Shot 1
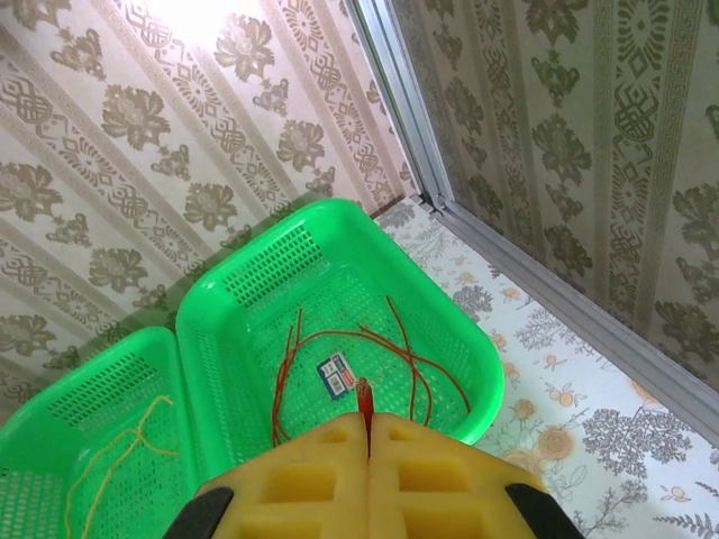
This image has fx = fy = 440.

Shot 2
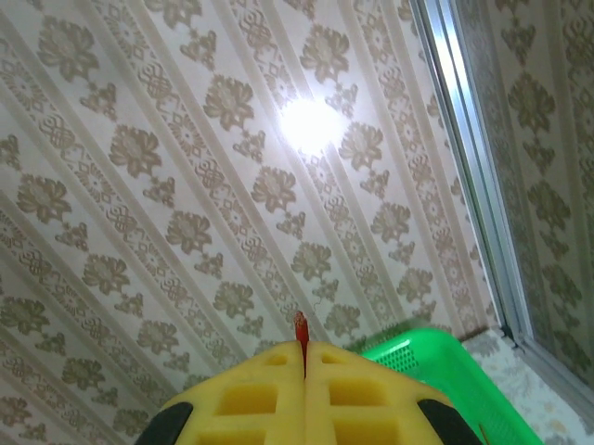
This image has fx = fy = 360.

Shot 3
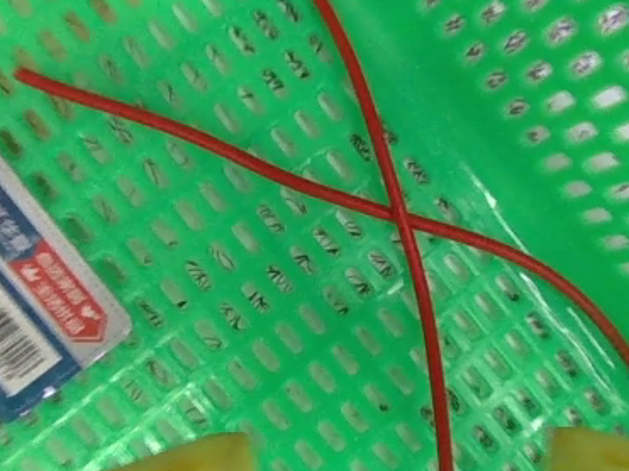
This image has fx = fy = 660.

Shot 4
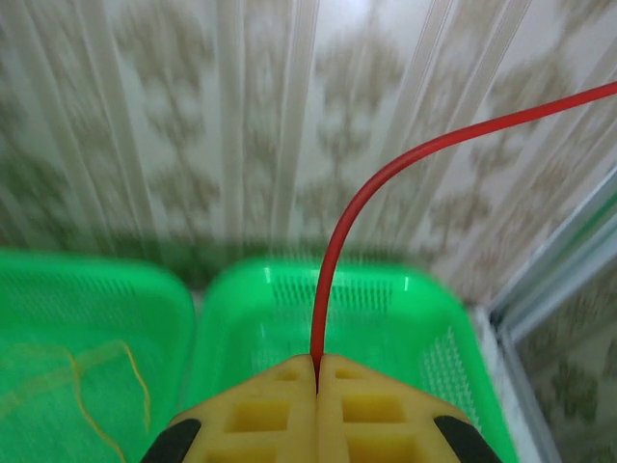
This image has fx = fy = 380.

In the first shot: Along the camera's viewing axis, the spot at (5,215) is 46.3 cm out.
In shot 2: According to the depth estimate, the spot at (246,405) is 7.3 cm from the camera.
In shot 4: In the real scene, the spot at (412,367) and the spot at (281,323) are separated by 15.7 cm, point to point.
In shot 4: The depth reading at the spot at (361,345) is 44.4 cm.
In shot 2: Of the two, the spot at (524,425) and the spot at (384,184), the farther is the spot at (384,184).
